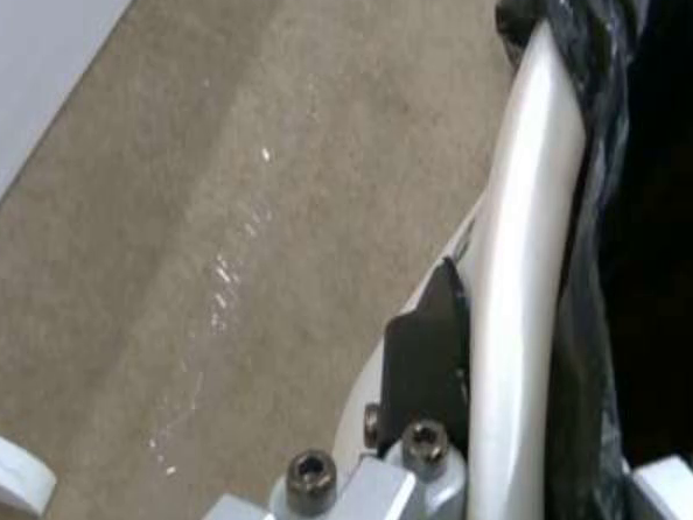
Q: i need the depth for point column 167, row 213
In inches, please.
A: Looks like 24.7 inches.
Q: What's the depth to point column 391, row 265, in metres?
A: Depth: 0.685 metres.
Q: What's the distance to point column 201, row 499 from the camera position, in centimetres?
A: Maybe 51.9 centimetres.
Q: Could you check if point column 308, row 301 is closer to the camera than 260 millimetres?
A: No
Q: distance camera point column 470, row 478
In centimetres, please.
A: That's 9.3 centimetres.
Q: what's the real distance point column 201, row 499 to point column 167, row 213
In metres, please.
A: Roughly 0.232 metres.
